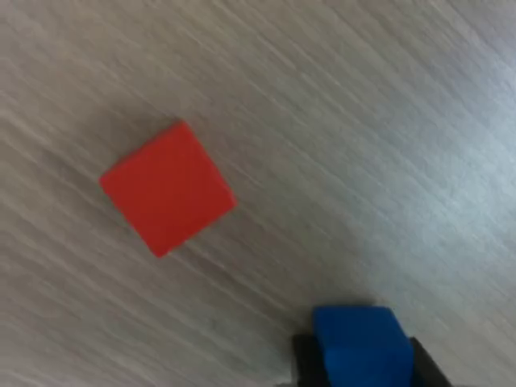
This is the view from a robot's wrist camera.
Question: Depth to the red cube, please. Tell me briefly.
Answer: In this image, the depth of the red cube is roughly 12.1 centimeters.

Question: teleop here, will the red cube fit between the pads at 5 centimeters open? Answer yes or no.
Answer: Yes

